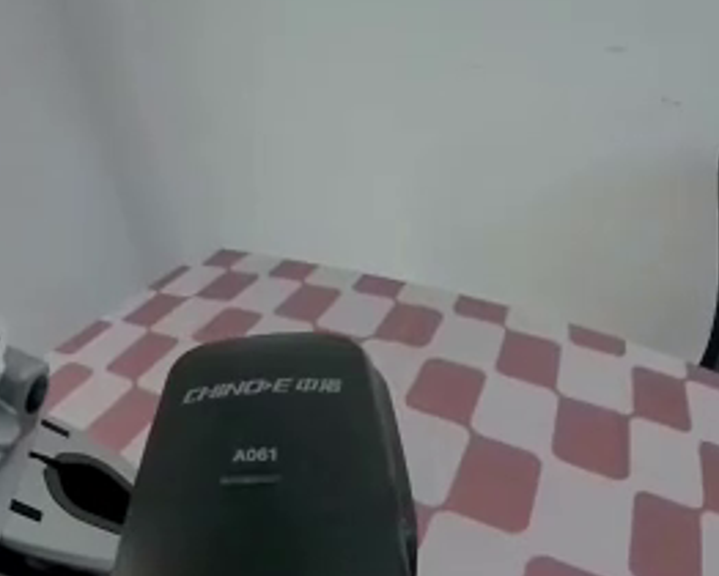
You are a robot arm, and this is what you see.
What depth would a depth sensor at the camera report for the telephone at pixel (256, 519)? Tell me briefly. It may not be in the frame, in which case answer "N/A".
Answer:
It's roughly 2.6 inches from the lens.
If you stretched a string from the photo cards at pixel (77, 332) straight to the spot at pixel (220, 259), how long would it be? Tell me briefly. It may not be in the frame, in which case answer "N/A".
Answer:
N/A
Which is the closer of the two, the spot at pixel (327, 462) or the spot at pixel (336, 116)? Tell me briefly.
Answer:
The spot at pixel (327, 462) sits closer.
